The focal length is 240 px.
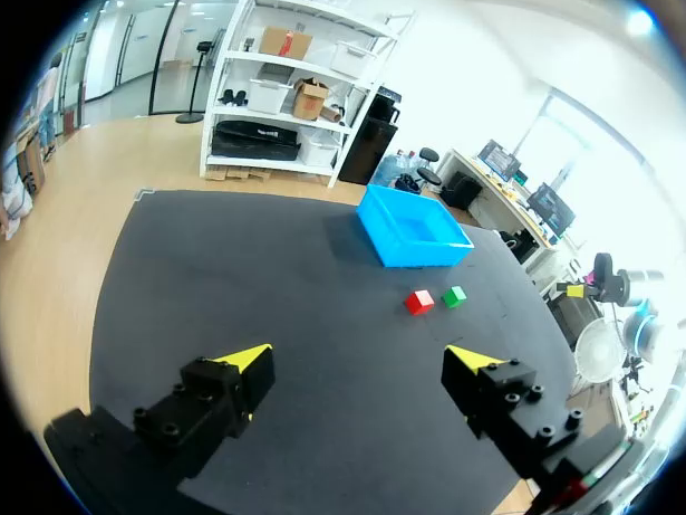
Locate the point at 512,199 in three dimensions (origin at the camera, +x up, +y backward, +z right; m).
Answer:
(0.681, -2.110, 1.917)

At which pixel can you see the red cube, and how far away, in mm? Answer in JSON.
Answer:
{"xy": [419, 302], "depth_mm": 350}

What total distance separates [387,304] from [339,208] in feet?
0.78

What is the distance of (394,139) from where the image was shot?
7.144 feet

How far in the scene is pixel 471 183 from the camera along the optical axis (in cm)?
264.3

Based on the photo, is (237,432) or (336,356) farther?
(336,356)

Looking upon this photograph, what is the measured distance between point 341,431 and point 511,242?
81.84 inches

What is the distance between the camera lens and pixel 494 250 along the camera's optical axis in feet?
2.34

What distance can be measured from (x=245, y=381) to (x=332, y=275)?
28.3 centimetres

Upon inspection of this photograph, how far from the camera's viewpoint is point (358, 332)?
0.30 m

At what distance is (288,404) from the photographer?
206 mm

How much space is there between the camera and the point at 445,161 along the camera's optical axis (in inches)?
101.02

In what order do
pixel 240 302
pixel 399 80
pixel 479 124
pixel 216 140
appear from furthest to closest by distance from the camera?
pixel 479 124, pixel 399 80, pixel 216 140, pixel 240 302

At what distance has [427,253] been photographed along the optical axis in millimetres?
421

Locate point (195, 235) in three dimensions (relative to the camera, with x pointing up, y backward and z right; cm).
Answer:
(3.4, -29.8, -21.8)

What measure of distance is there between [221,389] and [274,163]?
73.45 inches

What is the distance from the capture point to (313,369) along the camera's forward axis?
244 mm

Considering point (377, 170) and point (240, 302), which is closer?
point (240, 302)
